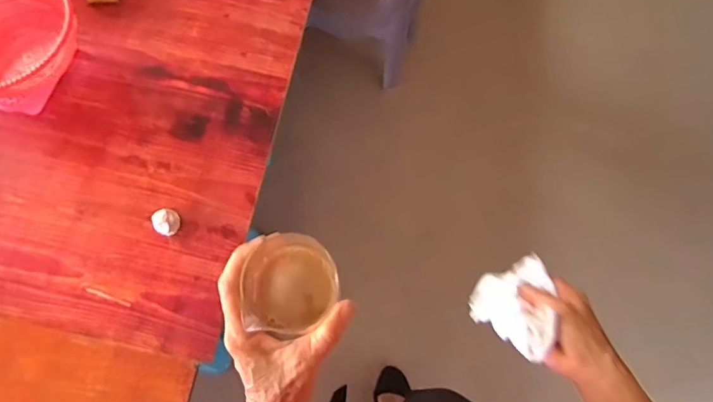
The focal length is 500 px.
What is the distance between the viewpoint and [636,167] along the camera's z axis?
1516 mm

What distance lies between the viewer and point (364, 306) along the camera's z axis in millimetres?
1770

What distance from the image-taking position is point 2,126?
0.870m

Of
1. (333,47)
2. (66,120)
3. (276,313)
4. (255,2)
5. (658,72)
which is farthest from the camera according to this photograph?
(333,47)

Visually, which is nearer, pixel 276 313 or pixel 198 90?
pixel 276 313

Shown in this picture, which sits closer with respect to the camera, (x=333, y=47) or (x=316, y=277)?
(x=316, y=277)

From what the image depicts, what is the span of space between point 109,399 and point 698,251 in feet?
5.003

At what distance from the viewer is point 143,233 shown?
83.2 centimetres

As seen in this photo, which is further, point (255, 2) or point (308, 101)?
point (308, 101)

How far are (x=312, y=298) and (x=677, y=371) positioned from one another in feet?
5.279

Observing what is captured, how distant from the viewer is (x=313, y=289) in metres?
0.396

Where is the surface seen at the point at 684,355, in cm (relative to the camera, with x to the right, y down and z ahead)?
(97.5, 45.7, 155.6)

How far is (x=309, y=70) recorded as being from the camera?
1647 millimetres

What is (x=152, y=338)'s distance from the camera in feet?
2.565

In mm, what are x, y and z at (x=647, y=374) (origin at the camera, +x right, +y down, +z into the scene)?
(908, 539, 1630)

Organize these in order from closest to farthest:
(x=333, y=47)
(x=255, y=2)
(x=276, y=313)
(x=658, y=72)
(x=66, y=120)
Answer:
(x=276, y=313)
(x=66, y=120)
(x=255, y=2)
(x=658, y=72)
(x=333, y=47)

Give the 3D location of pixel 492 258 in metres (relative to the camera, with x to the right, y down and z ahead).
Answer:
(0.465, 0.194, 1.751)

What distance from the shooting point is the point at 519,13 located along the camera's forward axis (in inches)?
61.80

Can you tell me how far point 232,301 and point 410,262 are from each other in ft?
4.841

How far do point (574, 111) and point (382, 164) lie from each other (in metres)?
0.638

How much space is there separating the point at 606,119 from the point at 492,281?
117.4 centimetres

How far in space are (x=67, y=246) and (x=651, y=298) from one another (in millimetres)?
1593

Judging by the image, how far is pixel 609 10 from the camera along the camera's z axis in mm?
1466
